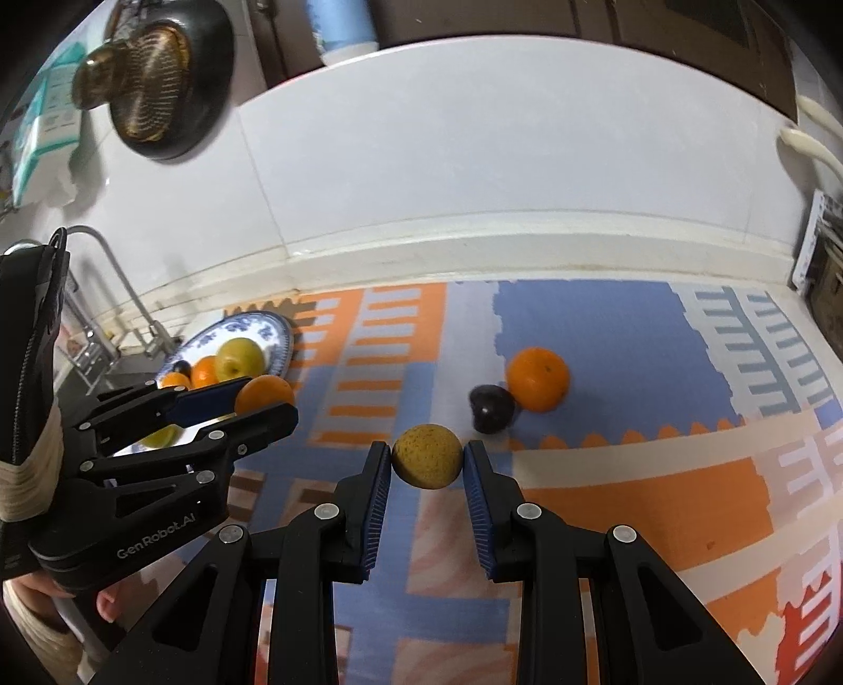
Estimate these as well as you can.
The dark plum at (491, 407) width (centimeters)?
2.8

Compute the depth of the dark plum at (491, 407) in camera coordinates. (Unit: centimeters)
18.4

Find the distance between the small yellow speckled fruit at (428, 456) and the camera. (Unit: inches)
4.2

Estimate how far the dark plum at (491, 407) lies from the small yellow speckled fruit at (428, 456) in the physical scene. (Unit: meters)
0.086

